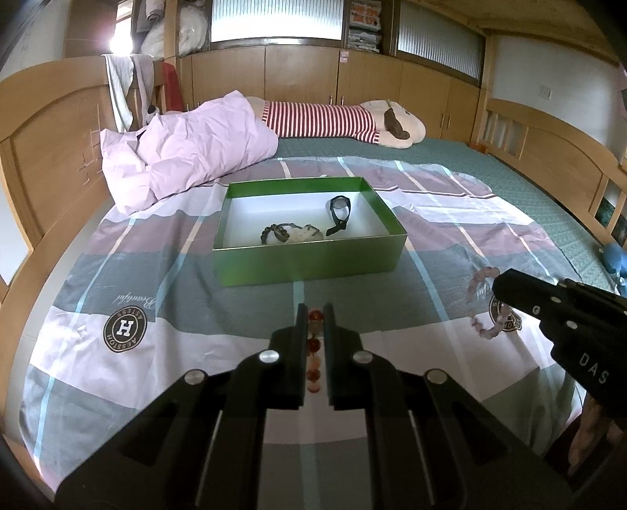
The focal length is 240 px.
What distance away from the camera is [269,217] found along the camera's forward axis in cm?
47.5

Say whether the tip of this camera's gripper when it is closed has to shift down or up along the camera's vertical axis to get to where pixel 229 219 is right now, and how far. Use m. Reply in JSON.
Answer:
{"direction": "up", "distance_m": 0.087}

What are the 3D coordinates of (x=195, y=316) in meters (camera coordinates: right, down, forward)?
(-0.160, 0.091, 0.289)

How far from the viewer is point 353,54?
3.136 feet

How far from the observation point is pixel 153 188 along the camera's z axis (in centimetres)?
47.7

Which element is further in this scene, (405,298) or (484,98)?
(484,98)

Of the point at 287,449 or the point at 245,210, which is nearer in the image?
the point at 287,449

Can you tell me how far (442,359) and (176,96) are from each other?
1.366 m

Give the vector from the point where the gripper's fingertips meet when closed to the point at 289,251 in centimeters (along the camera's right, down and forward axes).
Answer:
(-3.1, -3.2, 18.0)

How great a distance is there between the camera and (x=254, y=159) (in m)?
0.679

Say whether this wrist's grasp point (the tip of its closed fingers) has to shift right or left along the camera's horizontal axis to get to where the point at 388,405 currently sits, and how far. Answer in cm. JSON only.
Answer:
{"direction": "right", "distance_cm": 2.0}

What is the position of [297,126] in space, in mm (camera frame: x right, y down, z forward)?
(-70, -535, 956)

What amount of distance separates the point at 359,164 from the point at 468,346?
627 millimetres

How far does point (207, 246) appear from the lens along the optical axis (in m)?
0.400

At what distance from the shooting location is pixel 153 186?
474mm

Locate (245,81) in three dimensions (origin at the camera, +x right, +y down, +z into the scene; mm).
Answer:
(-344, -847, 973)

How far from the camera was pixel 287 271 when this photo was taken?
33.4 cm

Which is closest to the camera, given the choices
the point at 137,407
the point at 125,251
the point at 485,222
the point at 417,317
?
the point at 137,407

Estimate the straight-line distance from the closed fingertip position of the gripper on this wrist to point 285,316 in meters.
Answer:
0.186

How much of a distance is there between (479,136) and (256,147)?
157.8 centimetres

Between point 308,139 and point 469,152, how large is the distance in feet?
3.256

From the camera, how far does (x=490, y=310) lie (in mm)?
308

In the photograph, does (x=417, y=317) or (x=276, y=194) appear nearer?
(x=417, y=317)

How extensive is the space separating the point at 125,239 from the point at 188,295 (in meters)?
0.256

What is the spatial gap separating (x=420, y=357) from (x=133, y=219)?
635mm

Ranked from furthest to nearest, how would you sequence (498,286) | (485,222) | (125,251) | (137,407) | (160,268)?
(485,222)
(125,251)
(160,268)
(137,407)
(498,286)

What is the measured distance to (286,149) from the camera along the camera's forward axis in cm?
85.4
